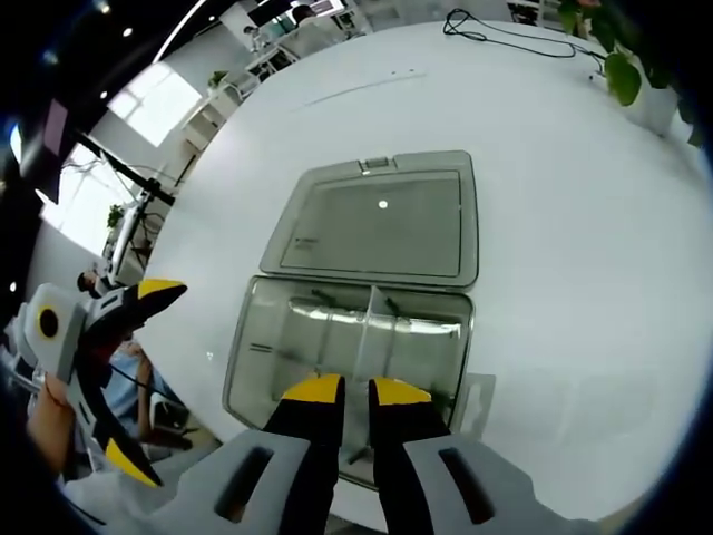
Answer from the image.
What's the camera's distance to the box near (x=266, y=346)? About 0.187 m.
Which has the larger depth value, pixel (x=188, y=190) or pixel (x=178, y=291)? Pixel (x=188, y=190).
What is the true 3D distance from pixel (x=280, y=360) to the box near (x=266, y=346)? About 0.018 m.
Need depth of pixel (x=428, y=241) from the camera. About 0.150 m.
